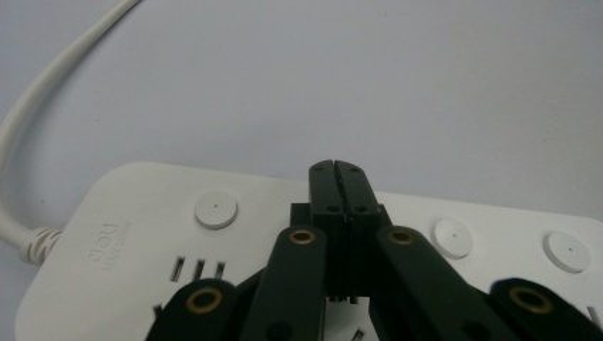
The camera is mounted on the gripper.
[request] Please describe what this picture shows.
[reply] A dark gripper with its fingers closed is positioned over a white power strip with round buttons and an attached cord, resting on a plain pale surface.
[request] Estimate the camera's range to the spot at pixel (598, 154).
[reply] 188 millimetres
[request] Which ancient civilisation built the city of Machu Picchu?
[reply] Machu Picchu was built by the Inca civilisation.
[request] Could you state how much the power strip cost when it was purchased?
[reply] Cannot tell from the photo.
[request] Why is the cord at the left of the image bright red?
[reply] The cord at the left is white, not bright red.
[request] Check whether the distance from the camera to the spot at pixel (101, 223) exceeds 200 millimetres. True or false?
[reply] False
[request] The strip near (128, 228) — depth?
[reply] 101 millimetres
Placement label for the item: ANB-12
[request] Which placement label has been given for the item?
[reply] The placement label given is ANB-12.
